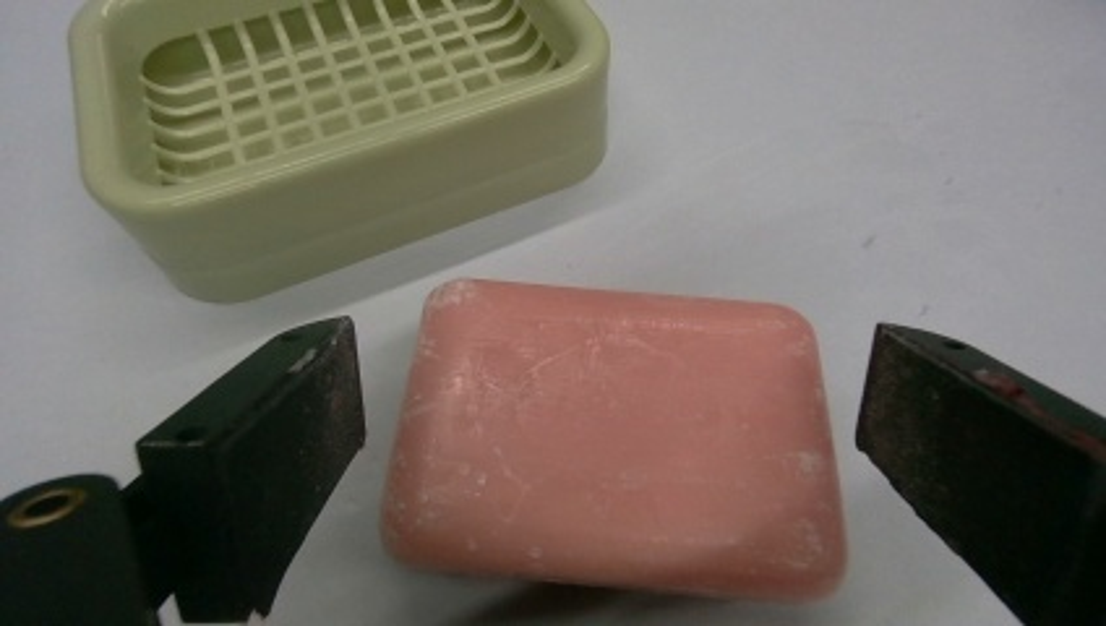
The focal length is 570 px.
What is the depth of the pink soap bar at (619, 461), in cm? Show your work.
Real size ≈ 4.8 cm
Edge pixels: (610, 586), (633, 295)
Size in the image = sqrt((633 - 610)^2 + (586 - 295)^2) = 292 px
Distance = focal length * real size / size in the image = 570 * 4.8 / 292 = 9.4 cm
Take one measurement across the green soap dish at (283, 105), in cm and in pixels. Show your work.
Real size ≈ 11.9 cm
Edge pixels: (82, 149), (603, 149)
Size in the image = 603 - 82 = 521 px
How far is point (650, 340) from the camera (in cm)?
9.6
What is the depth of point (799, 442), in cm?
9.7
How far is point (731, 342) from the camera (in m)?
0.107
